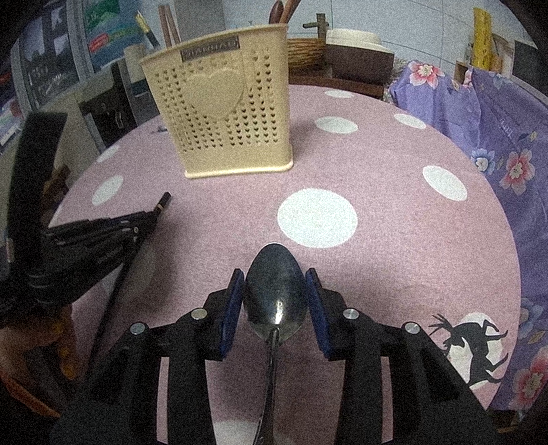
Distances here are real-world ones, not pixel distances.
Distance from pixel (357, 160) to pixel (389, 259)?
136 millimetres
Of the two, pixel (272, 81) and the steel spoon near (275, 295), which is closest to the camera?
the steel spoon near (275, 295)
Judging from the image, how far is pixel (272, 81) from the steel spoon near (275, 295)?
165 millimetres
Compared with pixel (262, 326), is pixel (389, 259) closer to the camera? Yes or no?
no
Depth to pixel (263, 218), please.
187 millimetres
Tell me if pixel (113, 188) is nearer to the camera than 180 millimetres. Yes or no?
no
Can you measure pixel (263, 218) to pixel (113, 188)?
259 millimetres
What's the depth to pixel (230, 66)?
140 millimetres
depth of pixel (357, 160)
236 millimetres
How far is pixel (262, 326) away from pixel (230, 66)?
193 millimetres
